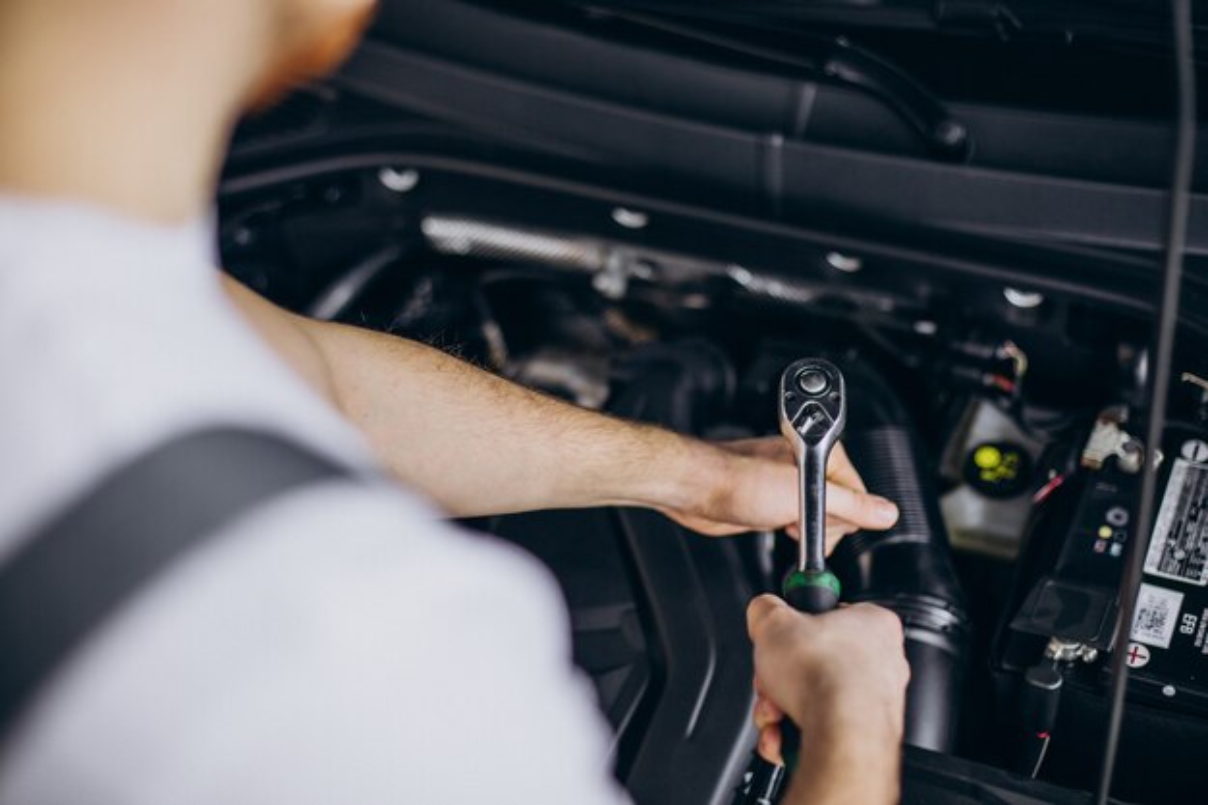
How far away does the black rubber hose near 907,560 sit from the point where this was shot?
Roughly 120.3 centimetres
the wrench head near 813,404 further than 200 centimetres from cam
No
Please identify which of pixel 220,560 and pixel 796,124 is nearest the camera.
Pixel 220,560
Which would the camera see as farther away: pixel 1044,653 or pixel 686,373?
Pixel 686,373
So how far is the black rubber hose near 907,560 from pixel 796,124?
Roughly 32.1 centimetres
